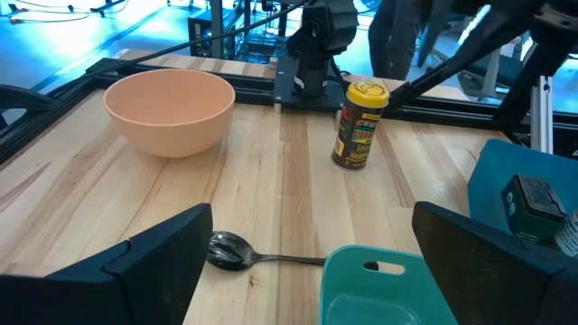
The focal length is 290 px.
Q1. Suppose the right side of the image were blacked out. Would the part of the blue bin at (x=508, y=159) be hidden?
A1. Yes

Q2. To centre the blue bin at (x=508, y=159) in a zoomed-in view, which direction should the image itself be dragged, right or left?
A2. Left

